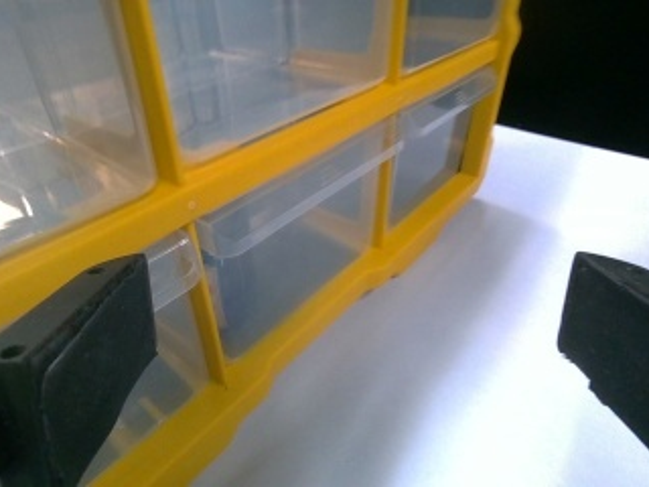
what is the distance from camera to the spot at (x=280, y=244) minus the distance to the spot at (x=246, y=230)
About 4.1 cm
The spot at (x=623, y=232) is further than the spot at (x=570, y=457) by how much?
About 13.0 cm
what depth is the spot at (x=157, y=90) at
About 11.3 cm
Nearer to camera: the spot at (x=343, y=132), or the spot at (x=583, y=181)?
The spot at (x=343, y=132)
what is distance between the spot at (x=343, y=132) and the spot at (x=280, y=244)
About 5.4 cm
